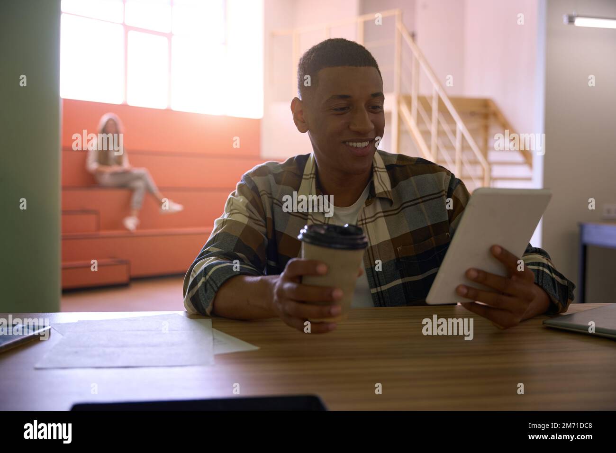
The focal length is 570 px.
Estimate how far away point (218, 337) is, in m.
0.941
